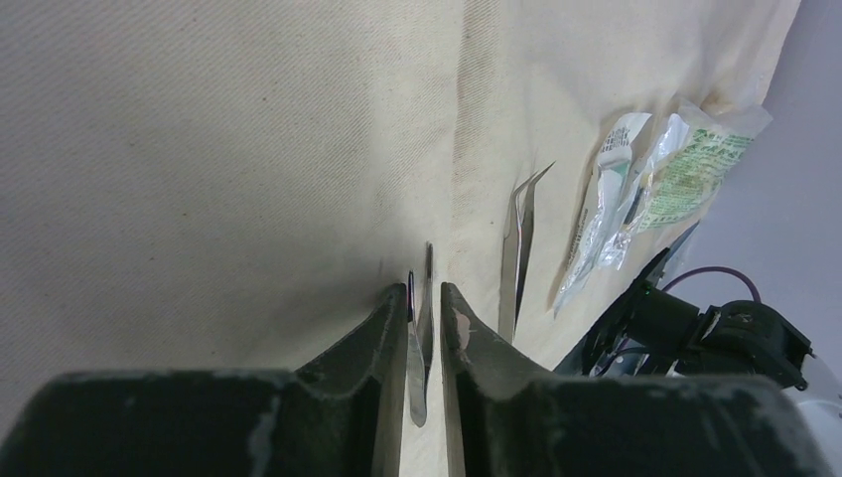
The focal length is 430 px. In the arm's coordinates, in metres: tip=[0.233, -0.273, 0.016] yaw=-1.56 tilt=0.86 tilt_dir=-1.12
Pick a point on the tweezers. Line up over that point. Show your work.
Tweezers: pixel (521, 216)
Going straight down, the gripper lands at: (414, 289)
Error right in the picture: about 0.066 m
Error up in the picture: about 0.004 m
Picture right, in the arm's axes = (cos(yaw), sin(yaw)) = (cos(-1.56), sin(-1.56)) = (0.011, -1.000)
Picture up, in the arm's axes = (-sin(yaw), cos(yaw)) = (1.000, 0.011)
Move = error right * picture right + error up * picture up = 0.066 * (0.011, -1.000) + 0.004 * (1.000, 0.011) = (0.005, -0.066) m
Target = tip + move = (0.233, -0.273) + (0.005, -0.066) = (0.238, -0.339) m
Length of the move = sqrt(0.005^2 + (-0.066)^2) = 0.066 m
Lined up before the move (within 0.02 m)? 0.066 >= 0.02, so no
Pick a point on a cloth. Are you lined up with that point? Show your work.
Cloth: pixel (249, 143)
Going straight down, the gripper lands at: (414, 289)
Error right in the picture: about -0.047 m
Error up in the picture: about 0.066 m
Picture right, in the arm's axes = (cos(yaw), sin(yaw)) = (cos(-1.56), sin(-1.56)) = (0.011, -1.000)
Picture up, in the arm's axes = (-sin(yaw), cos(yaw)) = (1.000, 0.011)
Move = error right * picture right + error up * picture up = -0.047 * (0.011, -1.000) + 0.066 * (1.000, 0.011) = (0.065, 0.048) m
Target = tip + move = (0.233, -0.273) + (0.065, 0.048) = (0.298, -0.225) m
Length of the move = sqrt(0.065^2 + 0.048^2) = 0.081 m
Lined up (within 0.02 m)? 0.081 >= 0.02, so no
